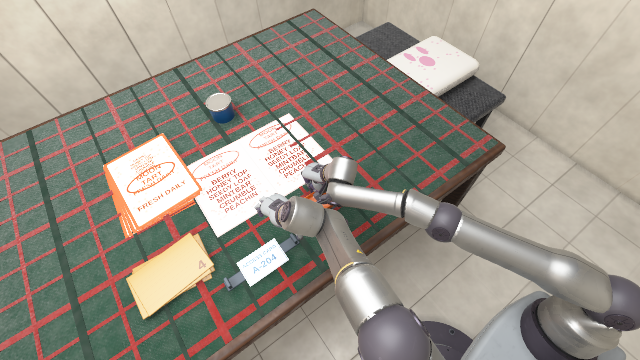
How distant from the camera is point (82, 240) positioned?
3.437 feet

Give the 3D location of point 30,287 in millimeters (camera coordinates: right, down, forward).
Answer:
(-897, 333, 967)

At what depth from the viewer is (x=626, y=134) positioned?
173.0 cm

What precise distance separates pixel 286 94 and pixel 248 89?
18.1cm

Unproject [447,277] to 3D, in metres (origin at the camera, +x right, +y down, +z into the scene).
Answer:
(0.681, 0.521, 1.667)

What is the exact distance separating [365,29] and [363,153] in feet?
7.201

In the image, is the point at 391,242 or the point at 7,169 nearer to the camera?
the point at 7,169

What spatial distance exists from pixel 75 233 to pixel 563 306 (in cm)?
144.2

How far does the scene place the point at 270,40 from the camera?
163.2 cm

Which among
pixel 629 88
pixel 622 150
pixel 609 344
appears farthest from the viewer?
pixel 622 150

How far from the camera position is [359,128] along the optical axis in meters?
1.278

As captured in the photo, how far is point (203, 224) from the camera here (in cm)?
106.2

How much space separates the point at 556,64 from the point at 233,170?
1.949m

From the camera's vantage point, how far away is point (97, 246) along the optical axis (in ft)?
3.385

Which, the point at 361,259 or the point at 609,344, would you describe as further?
the point at 609,344

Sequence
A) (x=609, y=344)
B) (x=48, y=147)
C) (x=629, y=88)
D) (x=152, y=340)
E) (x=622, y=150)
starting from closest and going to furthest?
(x=609, y=344), (x=152, y=340), (x=48, y=147), (x=629, y=88), (x=622, y=150)

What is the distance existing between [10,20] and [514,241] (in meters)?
2.382

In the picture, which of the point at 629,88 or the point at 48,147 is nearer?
the point at 48,147

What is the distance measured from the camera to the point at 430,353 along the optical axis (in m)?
0.415

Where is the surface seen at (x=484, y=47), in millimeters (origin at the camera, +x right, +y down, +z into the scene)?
(1132, -911, 2147)

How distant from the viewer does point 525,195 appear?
1921mm

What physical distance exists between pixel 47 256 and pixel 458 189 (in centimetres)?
159.8

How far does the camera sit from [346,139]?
4.088 feet
